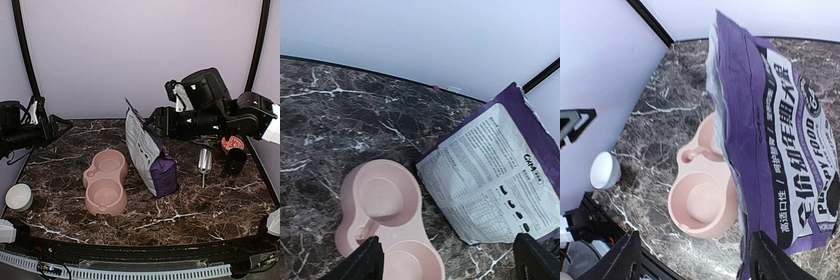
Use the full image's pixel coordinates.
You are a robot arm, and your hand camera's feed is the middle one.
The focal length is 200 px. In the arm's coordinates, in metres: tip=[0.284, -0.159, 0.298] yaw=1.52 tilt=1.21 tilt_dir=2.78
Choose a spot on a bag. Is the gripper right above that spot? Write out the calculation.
Bag: pixel (508, 169)
Spot straight below the gripper: (343, 258)
Error right in the picture ≈ 0.181 m
Error up in the picture ≈ 0.143 m
Picture right, in the arm's axes = (cos(yaw), sin(yaw)) = (cos(1.52), sin(1.52)) = (0.051, 0.999)
Picture up, in the arm's axes = (-sin(yaw), cos(yaw)) = (-0.999, 0.051)
Move = error right * picture right + error up * picture up = 0.181 * (0.051, 0.999) + 0.143 * (-0.999, 0.051) = (-0.134, 0.188) m
New position = tip + move = (0.284, -0.159) + (-0.134, 0.188) = (0.150, 0.029) m
Distance to move = sqrt((-0.134)^2 + 0.188^2) = 0.231 m
Lined up (within 0.02 m)? 0.231 >= 0.02, so no
